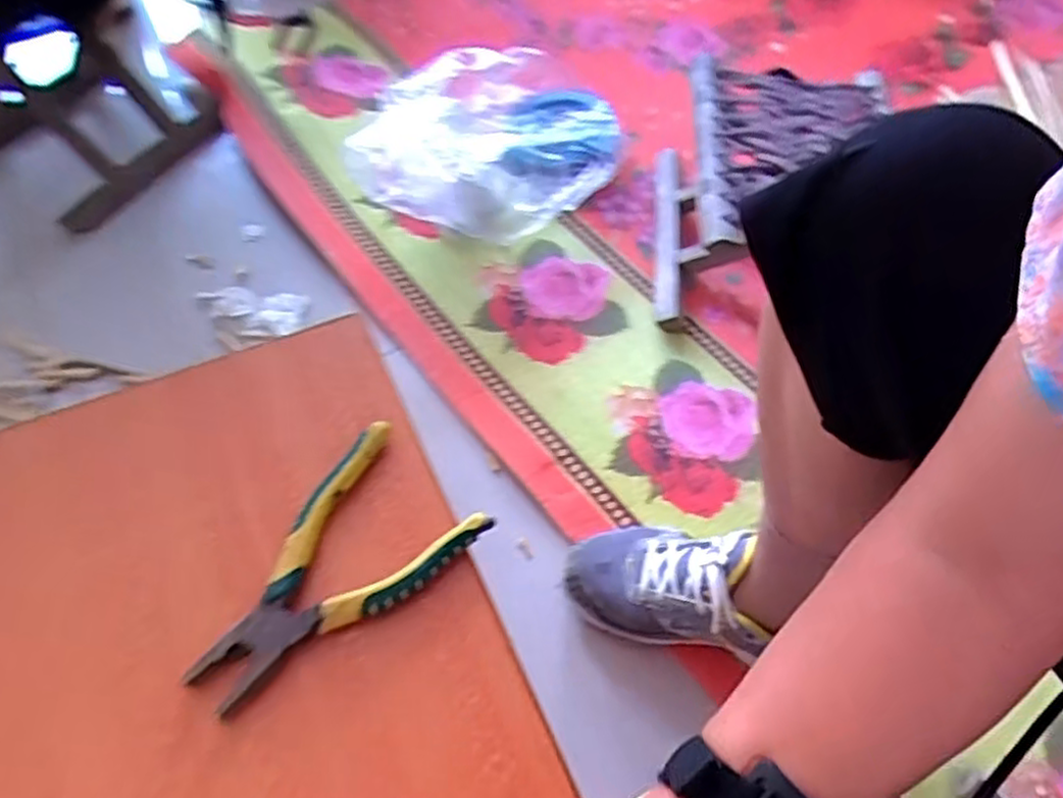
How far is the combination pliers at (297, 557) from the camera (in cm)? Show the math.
Opposite edges: (184, 683), (494, 519)
Physical size across the view ~ 20.8 cm
Size in pixels = sqrt((494 - 184)**2 + (683 - 519)**2) = 351 px
Focal length ~ 740 px
Depth = focal length * physical size / size in pixels = 740 * 20.8 / 351 = 43.9 cm
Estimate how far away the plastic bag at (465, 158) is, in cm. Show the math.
Opposite edges: (343, 145), (623, 145)
Physical size across the view ~ 33.0 cm
Size in pixels = 623 - 343 = 280 px
Depth = focal length * physical size / size in pixels = 740 * 33.0 / 280 = 87.2 cm
